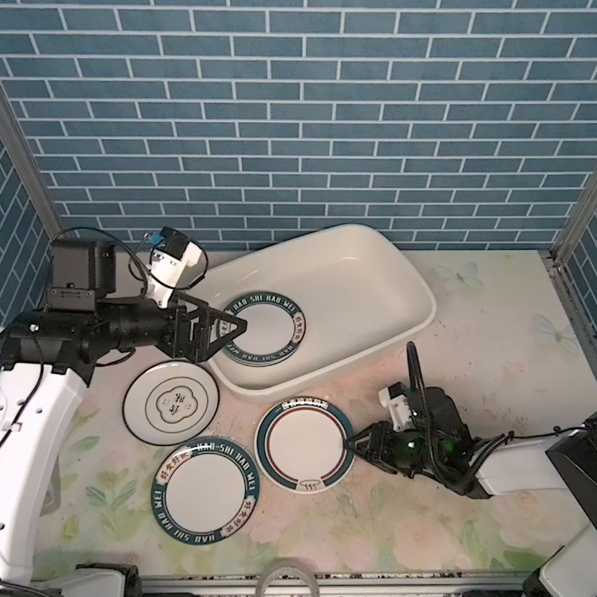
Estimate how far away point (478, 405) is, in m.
0.99
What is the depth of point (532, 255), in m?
1.25
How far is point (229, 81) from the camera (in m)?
0.94
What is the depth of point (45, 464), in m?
0.45
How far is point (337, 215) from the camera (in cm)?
118.5
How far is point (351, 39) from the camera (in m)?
0.88
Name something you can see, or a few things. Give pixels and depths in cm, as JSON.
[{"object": "green rimmed plate", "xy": [205, 490], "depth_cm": 86.7}, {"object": "green red rimmed plate", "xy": [304, 444], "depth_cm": 92.6}, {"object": "white plastic bin", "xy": [314, 301], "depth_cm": 110.3}, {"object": "white cloud-pattern plate", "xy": [167, 403], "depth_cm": 97.5}]
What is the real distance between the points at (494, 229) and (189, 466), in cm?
86.4
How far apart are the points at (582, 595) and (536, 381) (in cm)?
48.5
